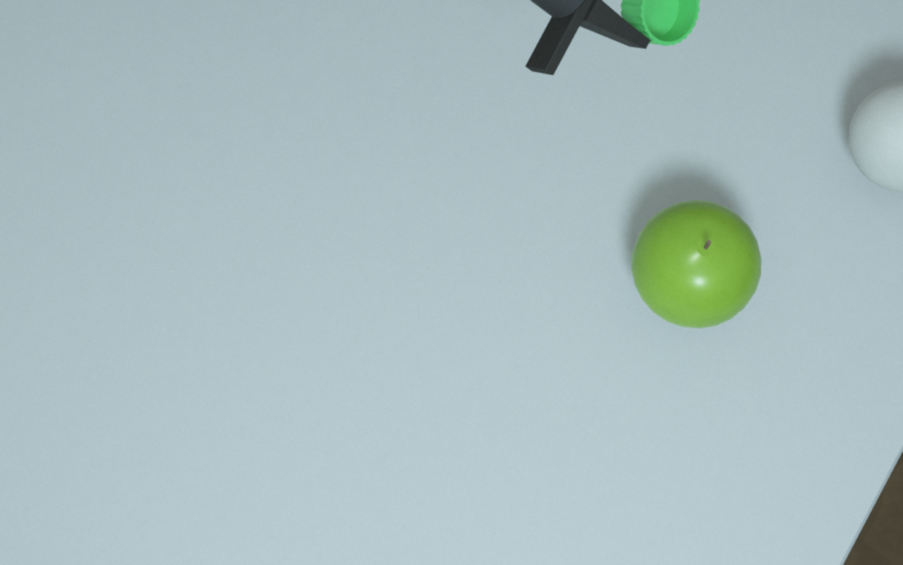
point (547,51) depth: 71.1cm
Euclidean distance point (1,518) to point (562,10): 43.2cm
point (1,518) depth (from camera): 81.3cm
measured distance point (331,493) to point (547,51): 28.6cm
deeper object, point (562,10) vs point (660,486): Point (660,486)
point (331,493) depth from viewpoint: 81.5cm
